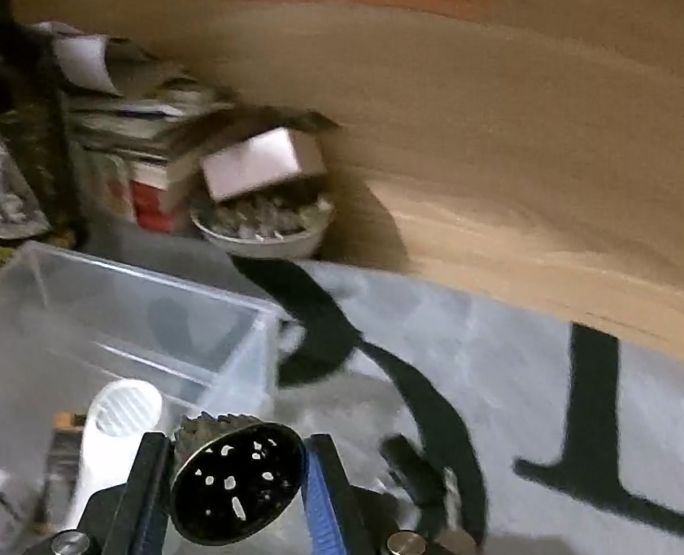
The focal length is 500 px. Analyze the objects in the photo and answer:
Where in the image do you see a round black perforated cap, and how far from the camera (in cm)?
(238, 489), 11.0 cm

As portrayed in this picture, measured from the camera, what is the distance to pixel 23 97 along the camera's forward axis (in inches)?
10.06

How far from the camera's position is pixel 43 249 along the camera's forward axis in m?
0.255

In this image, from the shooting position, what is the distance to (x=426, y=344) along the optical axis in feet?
1.084

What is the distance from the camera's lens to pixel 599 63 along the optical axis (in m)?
0.304

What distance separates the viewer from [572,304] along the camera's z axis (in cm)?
40.4

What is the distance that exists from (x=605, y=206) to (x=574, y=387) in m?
0.145

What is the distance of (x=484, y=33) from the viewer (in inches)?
12.68

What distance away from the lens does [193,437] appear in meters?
0.105

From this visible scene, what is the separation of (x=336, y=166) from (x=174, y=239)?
14.7 centimetres

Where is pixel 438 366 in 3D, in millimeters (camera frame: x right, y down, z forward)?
(63, 55, 315)

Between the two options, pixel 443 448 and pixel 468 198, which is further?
pixel 468 198

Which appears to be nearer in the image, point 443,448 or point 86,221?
point 443,448

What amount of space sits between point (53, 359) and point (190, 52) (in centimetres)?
28.2

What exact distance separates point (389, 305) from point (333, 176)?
0.128 metres

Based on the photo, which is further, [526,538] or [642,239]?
[642,239]

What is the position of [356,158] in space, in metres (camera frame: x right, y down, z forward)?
(0.014, -0.097, 0.406)

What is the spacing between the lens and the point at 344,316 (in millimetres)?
344
